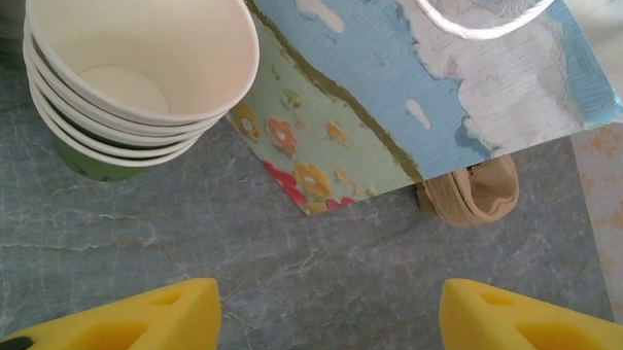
If the goal is alignment with the brown cup carrier, is the correct sideways move for the gripper right or left?

right

Quick check: is the printed paper gift bag at pixel (x=374, y=99) within 8.7 centimeters of the fingertips on the gripper, as the crow flies?

No.

To put the printed paper gift bag at pixel (x=374, y=99) at the brown cup carrier, which way in the frame must it move? Answer with up or down.

down

Against the brown cup carrier, is the printed paper gift bag at pixel (x=374, y=99) farther from or nearer to the camera? Reply farther or closer.

closer

